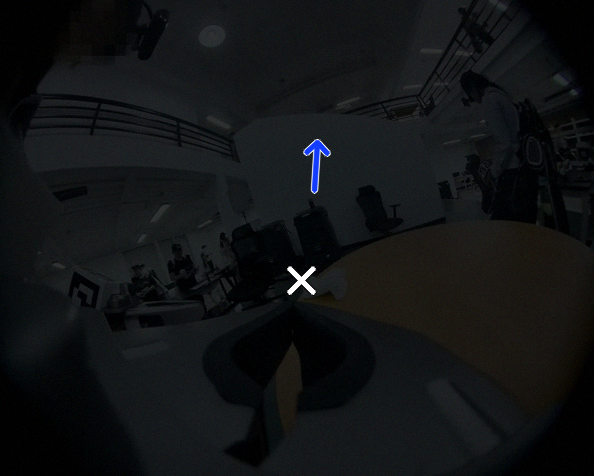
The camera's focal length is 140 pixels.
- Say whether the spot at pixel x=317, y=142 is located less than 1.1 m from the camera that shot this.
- No.
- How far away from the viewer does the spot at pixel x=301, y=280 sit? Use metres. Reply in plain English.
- It's about 2.10 m away.
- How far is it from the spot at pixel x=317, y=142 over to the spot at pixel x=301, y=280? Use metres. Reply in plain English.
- ~2.49 m
